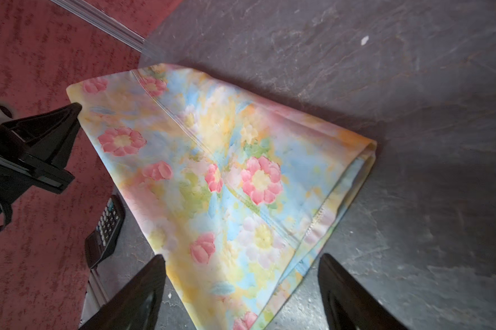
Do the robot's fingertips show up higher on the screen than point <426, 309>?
yes

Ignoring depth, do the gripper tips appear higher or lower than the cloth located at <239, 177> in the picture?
lower

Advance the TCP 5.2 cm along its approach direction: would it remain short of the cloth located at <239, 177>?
yes

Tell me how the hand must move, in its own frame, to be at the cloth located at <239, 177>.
0.1 cm to the left, 2.4 cm down, 11.7 cm forward

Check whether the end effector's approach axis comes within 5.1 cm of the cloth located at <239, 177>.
yes

